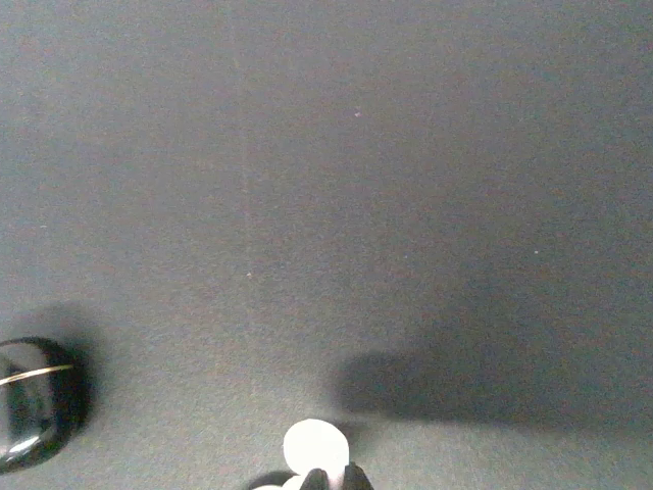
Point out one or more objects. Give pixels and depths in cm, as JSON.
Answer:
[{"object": "dark worktop", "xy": [357, 184], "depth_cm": 14.1}, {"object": "glossy black case", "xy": [7, 406], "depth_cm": 14.5}, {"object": "white earbud", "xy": [315, 447], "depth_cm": 11.5}]

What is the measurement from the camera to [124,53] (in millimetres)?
179

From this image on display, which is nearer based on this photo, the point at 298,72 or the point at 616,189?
the point at 616,189

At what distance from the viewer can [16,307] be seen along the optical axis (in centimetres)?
17.8

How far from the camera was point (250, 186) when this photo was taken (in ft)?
0.501

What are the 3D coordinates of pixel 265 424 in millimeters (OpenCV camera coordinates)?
(-19, 57, 139)

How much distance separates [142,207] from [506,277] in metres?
0.129

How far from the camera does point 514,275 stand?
0.124m

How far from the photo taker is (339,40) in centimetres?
15.0

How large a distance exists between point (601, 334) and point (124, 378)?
15.3 cm

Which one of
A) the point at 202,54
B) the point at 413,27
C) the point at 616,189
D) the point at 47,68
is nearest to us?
the point at 616,189

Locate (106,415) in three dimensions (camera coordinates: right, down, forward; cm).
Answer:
(-7.9, 6.2, 15.8)

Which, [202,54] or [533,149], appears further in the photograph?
[202,54]

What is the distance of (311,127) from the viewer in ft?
0.489

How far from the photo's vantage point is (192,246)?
156 millimetres

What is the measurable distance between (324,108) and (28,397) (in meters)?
0.138

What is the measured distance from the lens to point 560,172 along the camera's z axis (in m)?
0.124

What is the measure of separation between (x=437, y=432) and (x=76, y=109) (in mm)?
184
